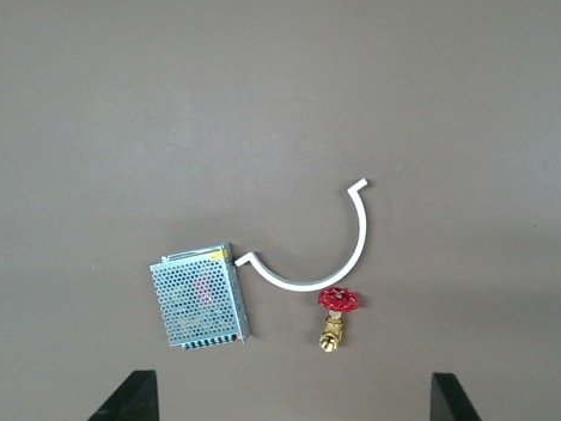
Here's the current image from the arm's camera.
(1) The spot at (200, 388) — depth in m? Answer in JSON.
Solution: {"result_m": 0.649}
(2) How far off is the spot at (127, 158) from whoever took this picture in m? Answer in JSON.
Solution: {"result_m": 0.648}
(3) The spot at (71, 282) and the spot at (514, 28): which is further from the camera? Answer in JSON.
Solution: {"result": "spot at (71, 282)"}
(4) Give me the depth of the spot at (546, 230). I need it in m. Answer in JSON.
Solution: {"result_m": 0.553}
